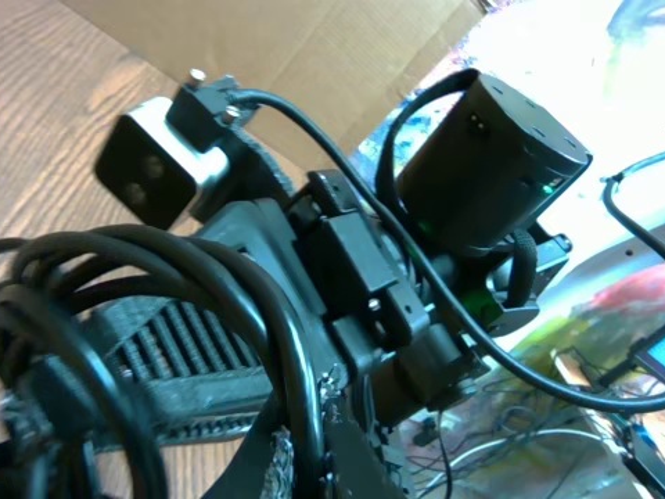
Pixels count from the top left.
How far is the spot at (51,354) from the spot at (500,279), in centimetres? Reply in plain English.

It's about 21.8 cm.

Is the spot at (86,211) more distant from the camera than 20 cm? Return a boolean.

true

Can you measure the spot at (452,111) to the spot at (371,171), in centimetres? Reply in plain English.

Straight line: 77.4 cm.

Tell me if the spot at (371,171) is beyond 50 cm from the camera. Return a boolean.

true

